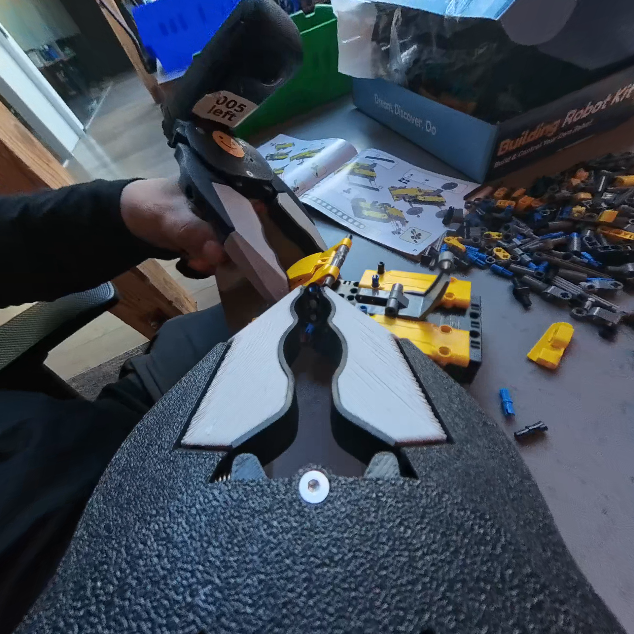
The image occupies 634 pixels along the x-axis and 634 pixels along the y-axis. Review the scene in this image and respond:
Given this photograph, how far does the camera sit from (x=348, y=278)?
0.24m

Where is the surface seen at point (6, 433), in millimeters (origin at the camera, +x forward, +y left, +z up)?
(179, 209, -78)

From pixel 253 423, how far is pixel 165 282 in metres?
1.13

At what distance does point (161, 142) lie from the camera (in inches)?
113.67

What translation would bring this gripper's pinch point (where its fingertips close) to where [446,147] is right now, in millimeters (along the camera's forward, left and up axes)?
(148, -146, 177)

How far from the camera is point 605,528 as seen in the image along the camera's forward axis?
0.12m

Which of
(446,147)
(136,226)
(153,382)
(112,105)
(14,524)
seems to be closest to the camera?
(14,524)

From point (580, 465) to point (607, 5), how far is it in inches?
12.72

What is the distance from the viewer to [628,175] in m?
0.23

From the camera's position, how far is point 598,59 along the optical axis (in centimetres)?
22.7

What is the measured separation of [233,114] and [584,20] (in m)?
0.27

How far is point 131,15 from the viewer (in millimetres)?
3417

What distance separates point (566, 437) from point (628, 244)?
0.495 feet

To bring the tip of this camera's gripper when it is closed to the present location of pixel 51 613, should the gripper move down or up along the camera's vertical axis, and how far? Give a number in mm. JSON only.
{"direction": "down", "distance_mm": 59}

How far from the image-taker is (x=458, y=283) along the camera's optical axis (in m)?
0.17

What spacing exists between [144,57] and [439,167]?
15.989ft

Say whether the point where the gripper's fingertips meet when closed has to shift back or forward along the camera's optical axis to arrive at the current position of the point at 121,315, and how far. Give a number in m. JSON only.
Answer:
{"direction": "forward", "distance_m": 0.804}

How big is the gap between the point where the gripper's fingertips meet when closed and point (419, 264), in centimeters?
12.8

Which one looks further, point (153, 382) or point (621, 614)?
point (153, 382)

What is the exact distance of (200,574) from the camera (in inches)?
1.61

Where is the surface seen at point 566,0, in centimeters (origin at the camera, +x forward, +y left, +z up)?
(18.3, -17.2, 21.8)

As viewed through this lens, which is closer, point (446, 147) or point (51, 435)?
point (51, 435)

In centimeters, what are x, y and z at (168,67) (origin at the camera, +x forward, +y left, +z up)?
(63.4, 35.3, 59.4)

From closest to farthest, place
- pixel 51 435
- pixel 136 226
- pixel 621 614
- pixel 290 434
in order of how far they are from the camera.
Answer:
pixel 290 434 < pixel 621 614 < pixel 51 435 < pixel 136 226

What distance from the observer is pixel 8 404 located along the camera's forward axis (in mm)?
202

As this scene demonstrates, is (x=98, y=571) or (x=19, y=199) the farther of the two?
(x=19, y=199)

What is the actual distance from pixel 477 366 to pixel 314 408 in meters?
0.10
